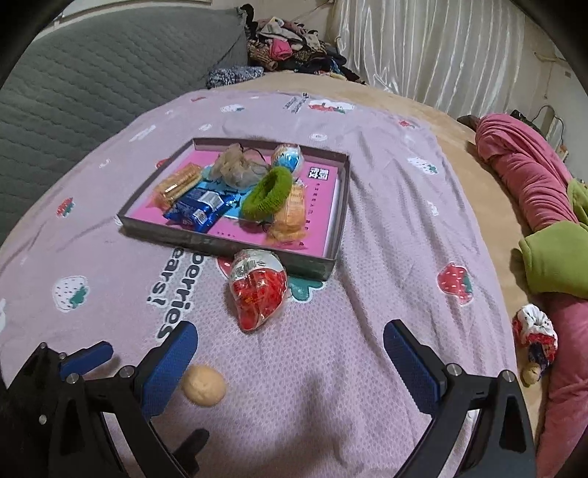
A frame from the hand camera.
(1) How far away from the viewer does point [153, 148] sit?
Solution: 0.406 metres
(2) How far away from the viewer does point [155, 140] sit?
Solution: 0.432 metres
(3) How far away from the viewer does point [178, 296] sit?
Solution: 0.215 metres
